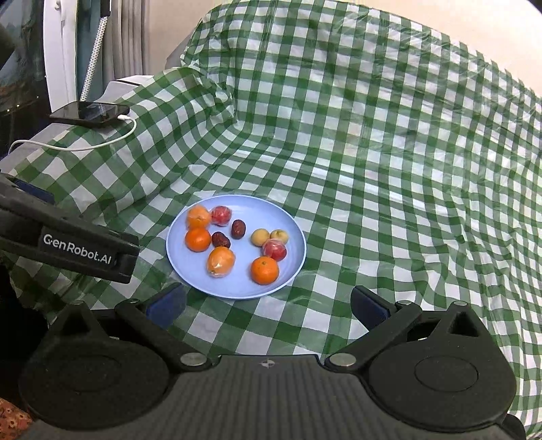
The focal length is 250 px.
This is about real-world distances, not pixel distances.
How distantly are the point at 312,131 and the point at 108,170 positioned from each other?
45.4 cm

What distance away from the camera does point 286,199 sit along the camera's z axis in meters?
0.461

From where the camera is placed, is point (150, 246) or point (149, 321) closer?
point (149, 321)

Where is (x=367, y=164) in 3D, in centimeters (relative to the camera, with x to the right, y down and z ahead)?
(23.4, -15.2, 57.1)

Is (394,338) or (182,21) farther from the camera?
(182,21)

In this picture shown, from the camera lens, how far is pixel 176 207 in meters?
0.437

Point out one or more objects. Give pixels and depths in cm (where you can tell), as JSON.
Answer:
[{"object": "white charging cable", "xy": [75, 149]}, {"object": "black phone", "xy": [89, 113], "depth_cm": 29.9}, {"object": "light blue plate", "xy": [237, 203], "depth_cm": 41.8}]

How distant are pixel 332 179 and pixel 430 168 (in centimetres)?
26.8

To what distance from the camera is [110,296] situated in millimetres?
267

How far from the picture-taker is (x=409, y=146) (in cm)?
53.2

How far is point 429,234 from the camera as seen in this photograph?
0.435 meters

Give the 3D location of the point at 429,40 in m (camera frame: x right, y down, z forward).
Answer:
(0.390, -0.462, 0.400)

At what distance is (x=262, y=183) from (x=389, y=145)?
0.331 meters

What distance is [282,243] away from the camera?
35.0cm

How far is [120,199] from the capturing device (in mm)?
362

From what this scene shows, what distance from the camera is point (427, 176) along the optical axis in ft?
1.748

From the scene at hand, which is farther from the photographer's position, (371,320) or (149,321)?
(371,320)

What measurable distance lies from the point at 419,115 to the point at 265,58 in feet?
1.316
